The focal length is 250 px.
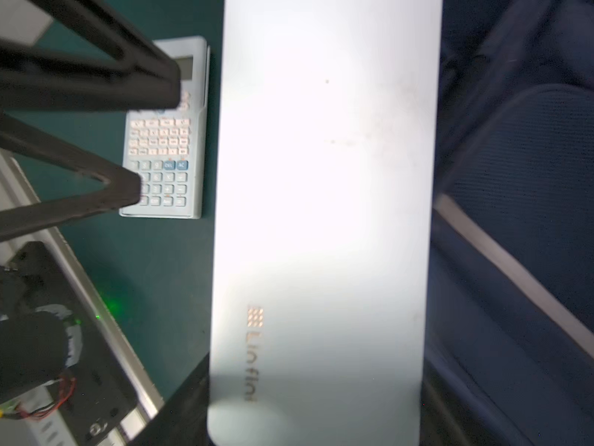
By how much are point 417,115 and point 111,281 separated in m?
0.31

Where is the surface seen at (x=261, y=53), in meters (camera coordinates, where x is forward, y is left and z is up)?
(0.070, 0.010, 0.045)

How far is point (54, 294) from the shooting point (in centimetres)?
26.6

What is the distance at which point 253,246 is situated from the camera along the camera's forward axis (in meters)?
0.07

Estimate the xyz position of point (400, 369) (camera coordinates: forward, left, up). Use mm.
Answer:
(70, -29, -39)

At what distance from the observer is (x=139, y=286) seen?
262mm

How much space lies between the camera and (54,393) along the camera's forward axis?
259 mm

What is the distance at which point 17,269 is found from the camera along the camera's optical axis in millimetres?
275

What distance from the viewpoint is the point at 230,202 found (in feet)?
0.24

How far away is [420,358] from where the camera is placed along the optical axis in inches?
2.73

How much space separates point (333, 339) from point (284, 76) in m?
0.07

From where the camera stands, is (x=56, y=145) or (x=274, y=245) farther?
(x=56, y=145)

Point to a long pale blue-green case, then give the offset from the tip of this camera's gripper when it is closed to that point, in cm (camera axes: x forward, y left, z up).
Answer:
[329,174], offset (-2.6, -0.5, 6.1)

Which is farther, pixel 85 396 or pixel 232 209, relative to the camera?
pixel 85 396

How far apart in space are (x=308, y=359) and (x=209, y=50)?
278mm

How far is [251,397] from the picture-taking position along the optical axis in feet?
0.24

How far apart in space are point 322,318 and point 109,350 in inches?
11.09

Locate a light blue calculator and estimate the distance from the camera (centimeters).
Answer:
(165, 154), 24.4 centimeters

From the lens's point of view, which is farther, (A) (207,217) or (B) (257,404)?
(A) (207,217)
